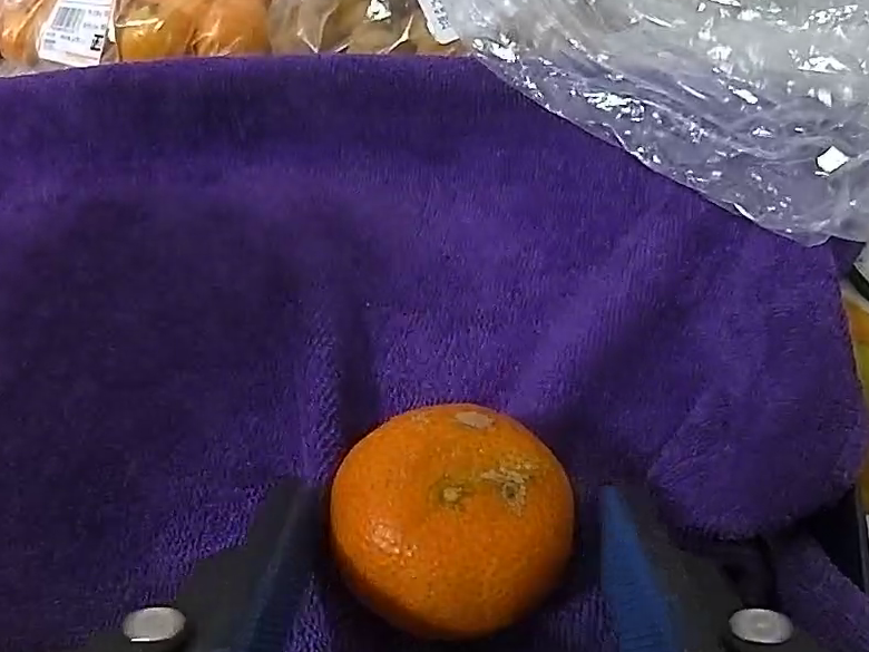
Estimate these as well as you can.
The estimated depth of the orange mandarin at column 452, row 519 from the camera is 4 inches.
